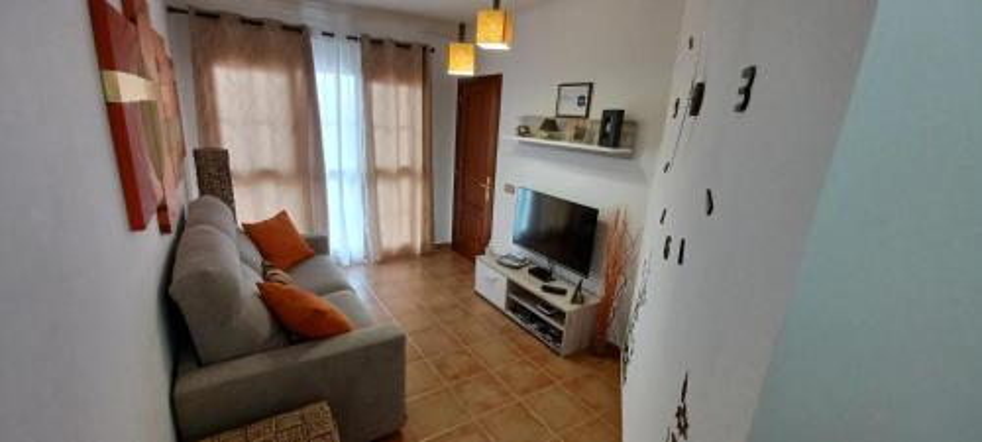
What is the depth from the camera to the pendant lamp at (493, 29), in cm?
202.9
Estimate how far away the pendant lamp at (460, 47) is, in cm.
270.3
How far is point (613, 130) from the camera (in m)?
2.58
